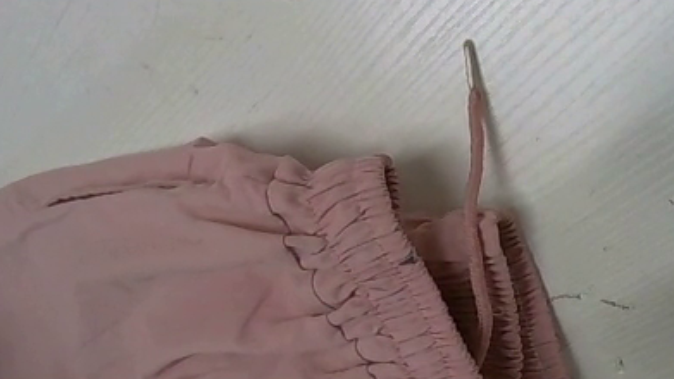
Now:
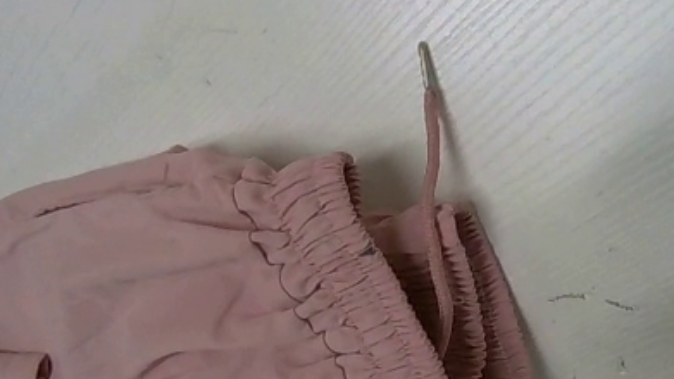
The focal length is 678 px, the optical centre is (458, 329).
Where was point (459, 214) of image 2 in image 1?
moved
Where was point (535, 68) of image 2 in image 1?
[522, 67]
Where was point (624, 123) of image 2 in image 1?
[615, 120]
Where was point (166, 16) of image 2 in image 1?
[151, 25]
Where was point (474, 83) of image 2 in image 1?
[462, 84]
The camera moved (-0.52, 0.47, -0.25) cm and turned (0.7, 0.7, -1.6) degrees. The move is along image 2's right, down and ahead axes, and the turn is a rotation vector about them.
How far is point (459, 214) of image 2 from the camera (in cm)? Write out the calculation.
In image 1: it moved, so can't triangulate
Depth by eye ≈ 27.9 cm
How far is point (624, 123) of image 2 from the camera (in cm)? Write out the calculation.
In image 1: (615, 120)
Lens distortion: small
Corrected for the turn = (615, 120) rotated by (-0.7, -0.7, 1.6) degrees = (611, 134)
Disparity in x = 611 − 624 = -13 px
Pixels from centre = 611 − 458 = 153 px
Depth = (focal length × move right − pixels from centre × move ahead) / disparity = (678 × (-0.52) − 153 × (-0.25)) / (-13) = (-352.56 − (-38.25)) / (-13) = -314.31 / (-13) = 24.2 cm
